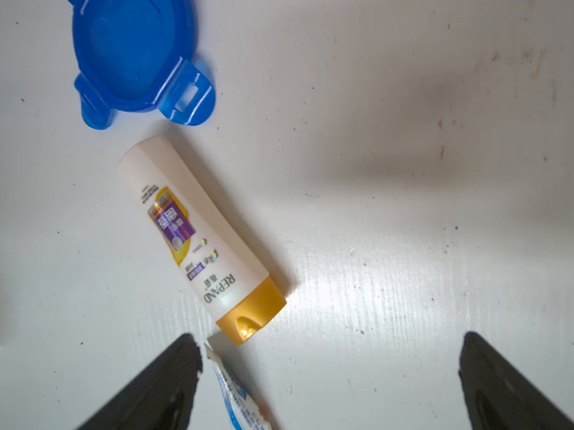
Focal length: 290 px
Q1. For the fingers to point straight at the toothpaste tube @ x=244, y=408, how much horizontal and vertical travel is needed?
A1. Slide 0.052 meters to the left and 0.115 meters down.

Q2. Which way must you shift to be aligned with the loose blue four-tab lid @ x=130, y=27: left or right?
A2. Left, no doubt.

Q3. Lateral offset, tool tip to the white gold-capped bottle @ x=198, y=237?
A3. About 0.071 meters to the left.

